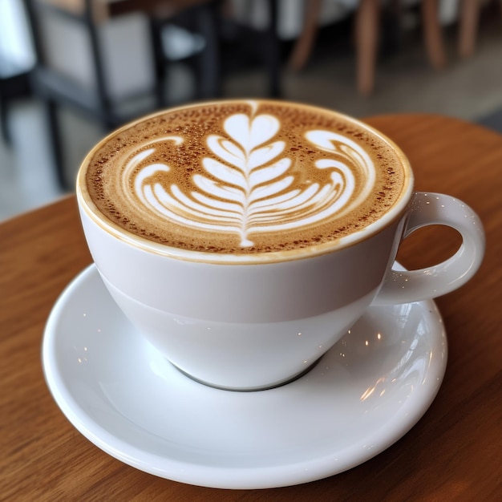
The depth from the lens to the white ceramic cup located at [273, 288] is twelve inches.
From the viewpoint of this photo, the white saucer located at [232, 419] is thirteen inches away.
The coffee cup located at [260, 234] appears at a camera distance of thirteen inches.
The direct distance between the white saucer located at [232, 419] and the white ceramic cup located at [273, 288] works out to two inches.
